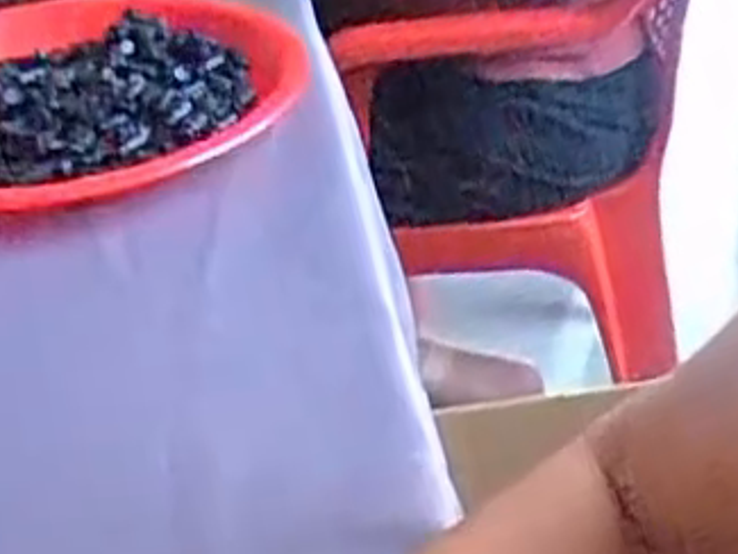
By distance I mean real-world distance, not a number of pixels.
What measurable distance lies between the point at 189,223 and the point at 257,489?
16.8 cm

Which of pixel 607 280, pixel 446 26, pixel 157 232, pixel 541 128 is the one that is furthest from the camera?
pixel 607 280

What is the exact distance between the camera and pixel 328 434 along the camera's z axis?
69.7 cm

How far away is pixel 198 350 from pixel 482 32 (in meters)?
0.350

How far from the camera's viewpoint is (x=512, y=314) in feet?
4.680

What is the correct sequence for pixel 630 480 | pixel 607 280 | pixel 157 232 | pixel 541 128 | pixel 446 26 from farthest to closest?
1. pixel 607 280
2. pixel 541 128
3. pixel 446 26
4. pixel 157 232
5. pixel 630 480

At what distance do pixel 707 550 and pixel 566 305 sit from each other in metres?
1.051

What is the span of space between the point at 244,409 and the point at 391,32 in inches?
12.19

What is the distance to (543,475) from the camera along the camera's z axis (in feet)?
1.128

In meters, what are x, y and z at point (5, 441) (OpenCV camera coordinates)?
(-0.182, 0.083, 0.656)

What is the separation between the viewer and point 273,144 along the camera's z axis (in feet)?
2.111

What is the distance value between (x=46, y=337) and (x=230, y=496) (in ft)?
0.483

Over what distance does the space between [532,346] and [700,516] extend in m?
1.073

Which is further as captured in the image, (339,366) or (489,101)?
(489,101)

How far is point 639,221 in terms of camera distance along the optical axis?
1061 millimetres

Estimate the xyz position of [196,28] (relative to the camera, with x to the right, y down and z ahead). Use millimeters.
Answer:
(-101, -146, 764)

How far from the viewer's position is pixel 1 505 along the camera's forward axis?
68.0 cm

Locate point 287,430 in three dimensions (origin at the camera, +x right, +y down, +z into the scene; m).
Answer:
(-0.043, 0.081, 0.689)

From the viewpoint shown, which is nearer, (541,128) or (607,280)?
(541,128)

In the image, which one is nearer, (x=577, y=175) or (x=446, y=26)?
(x=446, y=26)

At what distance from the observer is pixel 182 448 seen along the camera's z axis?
678mm

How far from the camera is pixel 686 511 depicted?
357 mm

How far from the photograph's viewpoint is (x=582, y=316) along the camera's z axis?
141.5cm
